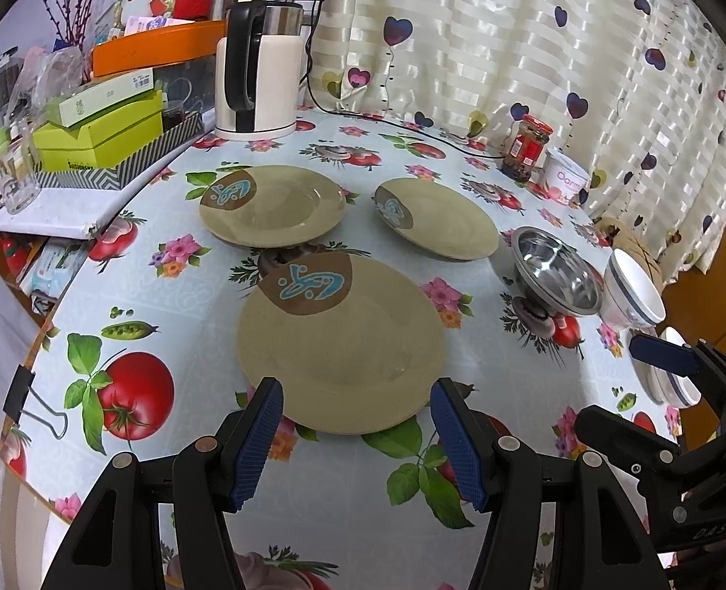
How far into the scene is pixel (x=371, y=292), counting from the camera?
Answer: 0.246 metres
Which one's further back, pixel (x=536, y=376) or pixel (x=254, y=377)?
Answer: Pixel (x=536, y=376)
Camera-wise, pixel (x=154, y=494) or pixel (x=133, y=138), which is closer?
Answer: Pixel (x=154, y=494)
